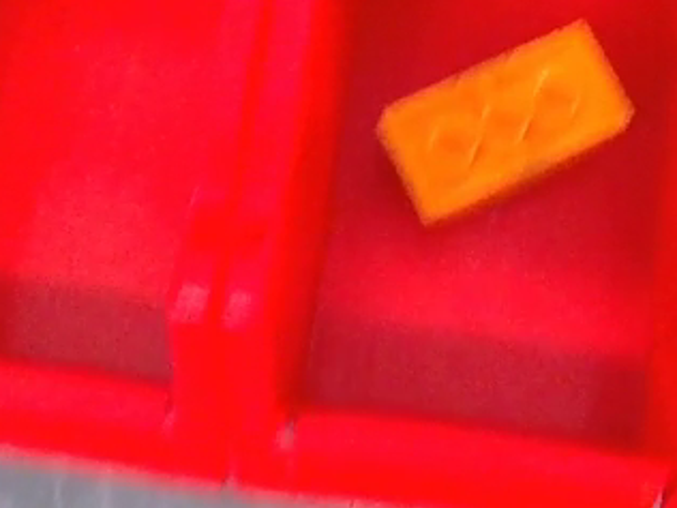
Prompt: Is distance camera to the orange brick at 508,123 smaller than 6 inches? (yes/no)
Response: No.

Prompt: At what distance from the camera does the spot at pixel 652,290 appear, in inches? Number only.
Response: 9.5

Prompt: From the containers at 487,470, how far is the orange brick at 508,123, in inches? Number only.
Response: 3.8

Prompt: What distance separates the spot at pixel 67,376 from the camera, in inches? Number only.
Response: 8.3

Prompt: what is distance of the containers at 487,470 to the camera
Answer in inches. Number only.
Response: 7.7

